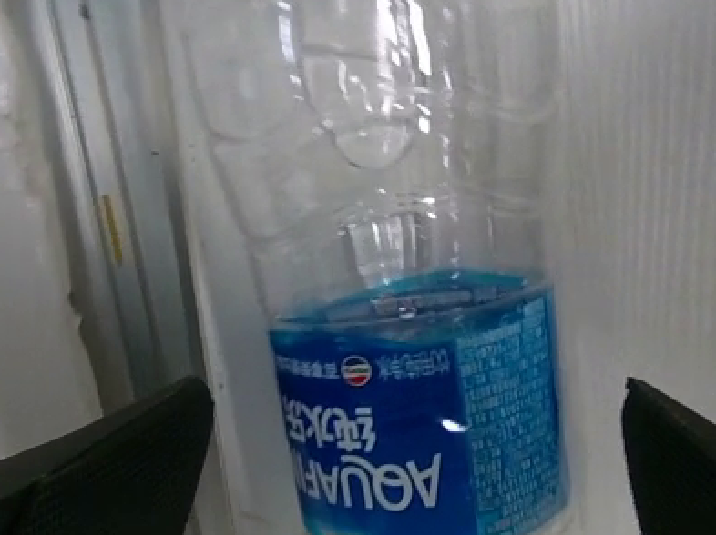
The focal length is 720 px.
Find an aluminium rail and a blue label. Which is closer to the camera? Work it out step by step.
Aluminium rail: pixel (99, 235), depth ≈ 16.2 cm
Blue label: pixel (416, 454), depth ≈ 11.8 cm
Depths: 11.8 < 16.2
Closer to the camera: blue label
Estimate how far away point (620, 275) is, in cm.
18.1
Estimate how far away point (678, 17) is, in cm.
17.1
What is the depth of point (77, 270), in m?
0.16
